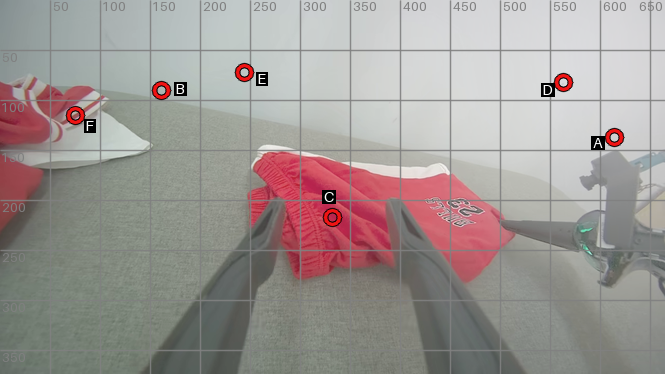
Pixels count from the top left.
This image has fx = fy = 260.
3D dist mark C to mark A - 40.5 inches
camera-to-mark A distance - 29.0 inches
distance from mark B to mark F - 10.4 inches
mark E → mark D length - 29.1 inches
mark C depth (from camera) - 7.6 inches
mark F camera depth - 9.4 inches
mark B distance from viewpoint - 18.6 inches
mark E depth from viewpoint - 18.8 inches
